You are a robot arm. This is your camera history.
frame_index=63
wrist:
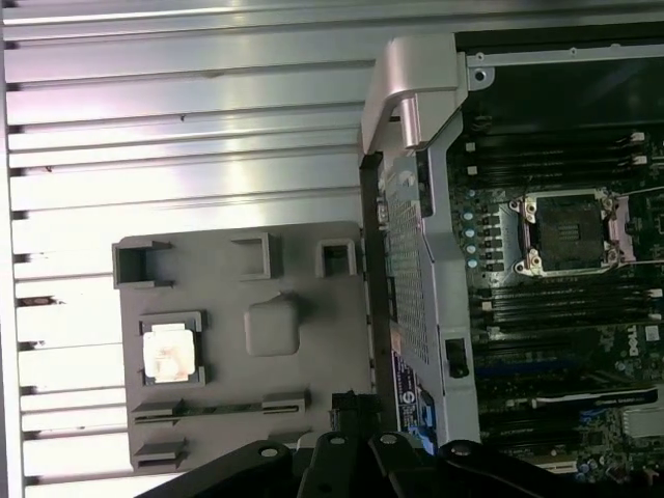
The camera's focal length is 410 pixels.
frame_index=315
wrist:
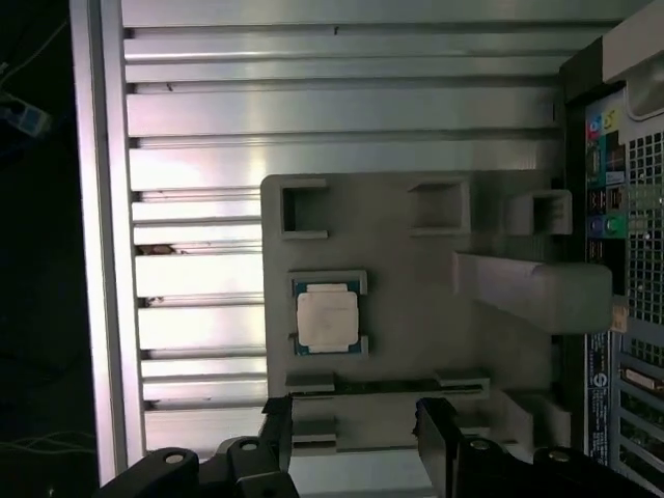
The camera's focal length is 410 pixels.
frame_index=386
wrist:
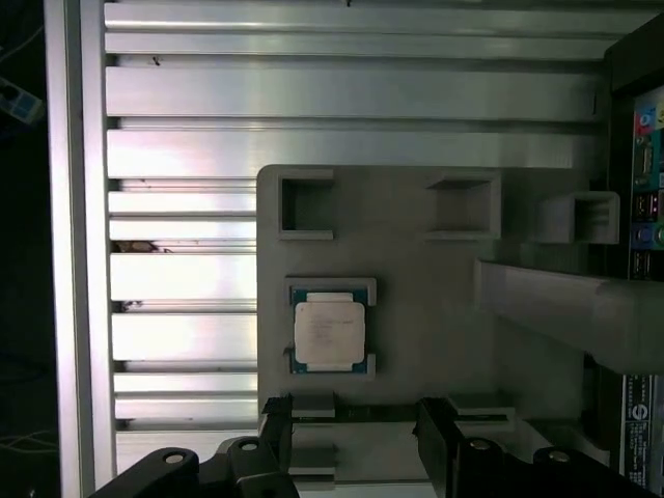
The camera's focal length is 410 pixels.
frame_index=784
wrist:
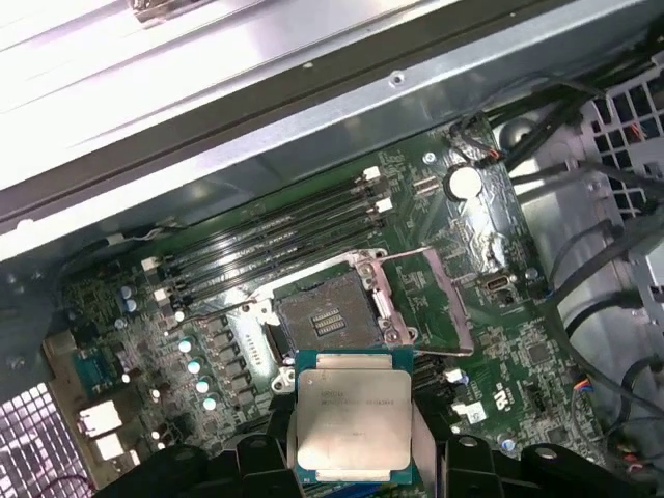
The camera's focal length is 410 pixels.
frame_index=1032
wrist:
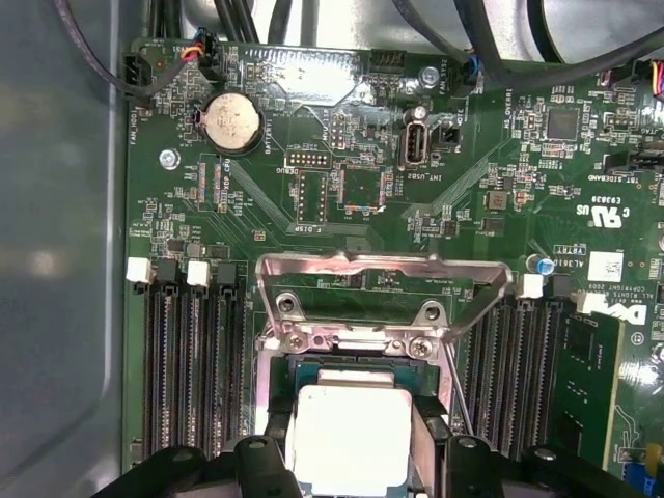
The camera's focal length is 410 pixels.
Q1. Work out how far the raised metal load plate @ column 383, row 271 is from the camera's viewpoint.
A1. 15.9 cm

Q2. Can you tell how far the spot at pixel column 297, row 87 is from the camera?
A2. 15.3 cm

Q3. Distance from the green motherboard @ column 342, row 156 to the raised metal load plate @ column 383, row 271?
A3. 4.7 cm

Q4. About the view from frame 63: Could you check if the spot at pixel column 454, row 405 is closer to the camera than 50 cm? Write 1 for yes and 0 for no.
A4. 1

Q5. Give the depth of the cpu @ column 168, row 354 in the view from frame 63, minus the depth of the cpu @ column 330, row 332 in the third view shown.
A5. 9.7 cm

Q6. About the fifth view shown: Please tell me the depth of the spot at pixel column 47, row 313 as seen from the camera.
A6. 11.8 cm

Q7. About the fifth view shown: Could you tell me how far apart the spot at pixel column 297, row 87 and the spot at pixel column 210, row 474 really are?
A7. 12.8 cm

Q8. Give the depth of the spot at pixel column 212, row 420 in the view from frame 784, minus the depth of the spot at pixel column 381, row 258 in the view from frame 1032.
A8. 12.0 cm

